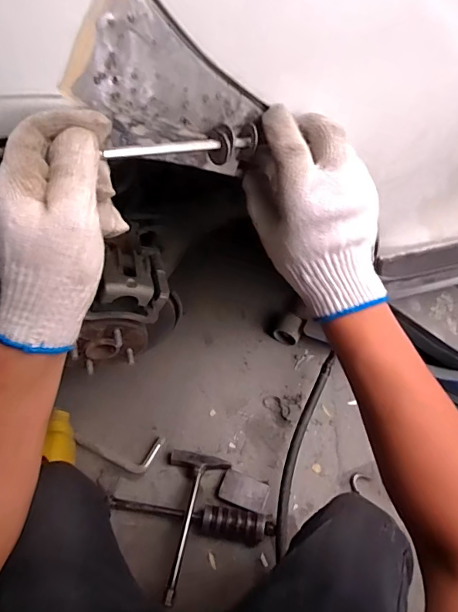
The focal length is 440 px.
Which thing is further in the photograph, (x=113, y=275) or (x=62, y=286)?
(x=113, y=275)

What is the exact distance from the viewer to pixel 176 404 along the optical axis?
989mm

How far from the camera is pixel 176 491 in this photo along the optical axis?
891mm

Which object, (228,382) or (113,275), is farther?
(228,382)

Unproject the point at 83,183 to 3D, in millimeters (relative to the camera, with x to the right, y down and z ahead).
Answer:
(-85, -71, 258)

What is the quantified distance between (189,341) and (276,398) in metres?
0.24

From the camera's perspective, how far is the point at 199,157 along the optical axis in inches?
13.87

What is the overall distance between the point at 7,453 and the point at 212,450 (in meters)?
0.69

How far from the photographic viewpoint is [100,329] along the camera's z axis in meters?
0.68

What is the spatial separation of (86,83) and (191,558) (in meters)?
0.82

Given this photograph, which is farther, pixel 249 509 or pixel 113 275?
pixel 249 509

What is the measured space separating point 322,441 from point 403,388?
25.77 inches

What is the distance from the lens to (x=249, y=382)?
101.5 cm

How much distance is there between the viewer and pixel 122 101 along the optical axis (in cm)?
29.4

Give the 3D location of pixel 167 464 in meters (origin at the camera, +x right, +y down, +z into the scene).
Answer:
(-0.127, 0.326, 0.919)

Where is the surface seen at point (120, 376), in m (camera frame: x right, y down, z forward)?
(-0.241, 0.158, 0.991)

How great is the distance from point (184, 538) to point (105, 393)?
338 mm

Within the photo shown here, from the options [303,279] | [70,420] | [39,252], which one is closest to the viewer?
[39,252]

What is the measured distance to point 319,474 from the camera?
923 mm

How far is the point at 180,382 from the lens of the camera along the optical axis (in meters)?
1.01

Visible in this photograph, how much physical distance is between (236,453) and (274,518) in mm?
145

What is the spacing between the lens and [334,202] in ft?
1.03

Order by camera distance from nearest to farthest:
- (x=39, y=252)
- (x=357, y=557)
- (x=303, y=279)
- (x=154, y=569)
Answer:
(x=39, y=252)
(x=303, y=279)
(x=357, y=557)
(x=154, y=569)
